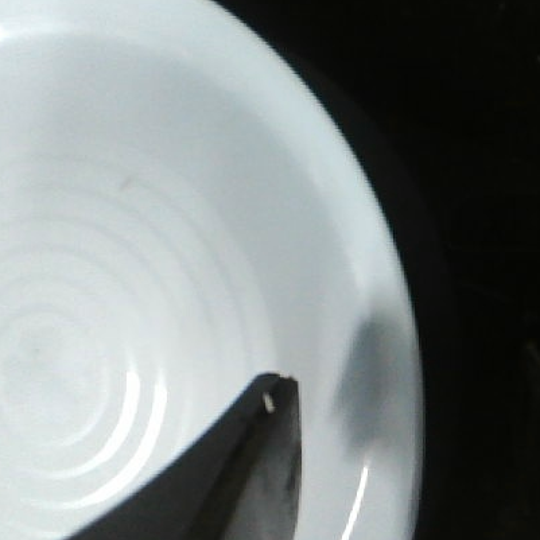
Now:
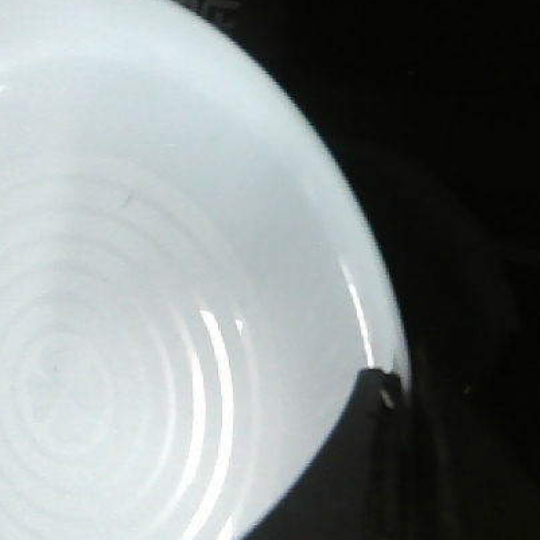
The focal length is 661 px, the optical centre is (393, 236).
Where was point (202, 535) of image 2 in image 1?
out of view
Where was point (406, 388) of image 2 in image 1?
on the gripper
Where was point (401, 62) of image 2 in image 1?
out of view
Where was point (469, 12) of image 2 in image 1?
out of view
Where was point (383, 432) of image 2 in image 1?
on the gripper
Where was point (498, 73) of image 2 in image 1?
out of view
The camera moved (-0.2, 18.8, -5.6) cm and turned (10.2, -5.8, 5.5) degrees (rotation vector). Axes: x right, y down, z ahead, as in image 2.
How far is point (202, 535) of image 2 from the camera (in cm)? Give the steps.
In image 1: out of view, so can't triangulate
Depth ≈ 13.9 cm
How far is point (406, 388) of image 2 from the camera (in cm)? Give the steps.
In image 1: it moves with the camera, so can't triangulate
Depth ≈ 10.3 cm
